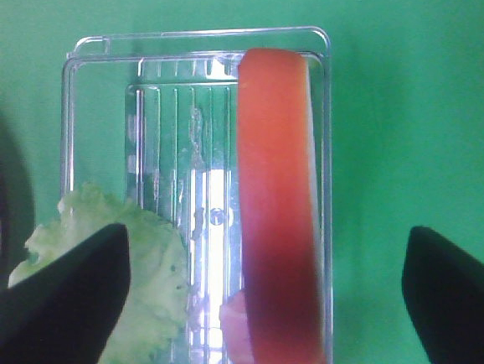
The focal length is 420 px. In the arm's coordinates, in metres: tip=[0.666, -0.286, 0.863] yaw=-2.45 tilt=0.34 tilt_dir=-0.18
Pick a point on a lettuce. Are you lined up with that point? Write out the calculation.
Lettuce: pixel (153, 315)
Going straight down, the gripper lands at: (311, 179)
Offset right in the picture ~ -0.086 m
Offset up in the picture ~ -0.077 m
Picture right, in the arm's axes = (cos(yaw), sin(yaw)) = (cos(-2.45), sin(-2.45)) = (-0.770, -0.638)
Picture up, in the arm's axes = (-sin(yaw), cos(yaw)) = (0.638, -0.770)
Move = offset right * picture right + offset up * picture up = -0.086 * (-0.770, -0.638) + (-0.077) * (0.638, -0.770) = (0.017, 0.114) m
New position = tip + move = (0.666, -0.286) + (0.017, 0.114) = (0.683, -0.172) m
Distance to move = sqrt(0.017**2 + 0.114**2) = 0.115 m
Lined up (within 0.02 m)? 0.115 >= 0.02, so no
